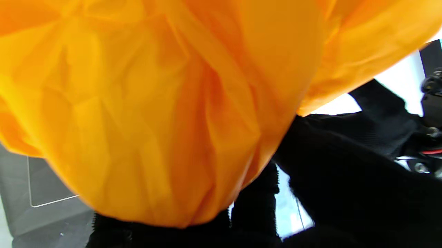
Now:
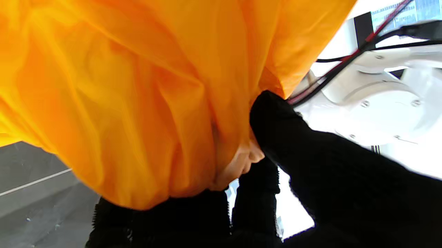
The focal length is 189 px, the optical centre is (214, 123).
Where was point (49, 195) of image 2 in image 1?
[87, 209]
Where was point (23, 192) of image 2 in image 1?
[64, 204]
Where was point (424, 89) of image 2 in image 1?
out of view
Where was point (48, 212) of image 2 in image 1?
[83, 227]
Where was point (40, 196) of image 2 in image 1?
[79, 209]
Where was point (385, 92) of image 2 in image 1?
out of view
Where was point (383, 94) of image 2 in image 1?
out of view
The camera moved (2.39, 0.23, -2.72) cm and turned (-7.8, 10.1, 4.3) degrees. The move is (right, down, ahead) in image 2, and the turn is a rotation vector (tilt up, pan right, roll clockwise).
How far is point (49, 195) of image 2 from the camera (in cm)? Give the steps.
In image 1: (87, 209)
Lens distortion: small
Without the rotation = (87, 209) rotated by (7.8, -10.1, -4.3) degrees = (48, 200)
Disparity in y = 200 - 195 = 5 px, too small to triangulate
Depth by eye ≈ 42.9 cm
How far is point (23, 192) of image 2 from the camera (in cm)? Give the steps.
In image 1: (64, 204)
Lens distortion: too large to triangulate
Depth by eye ≈ 39.2 cm
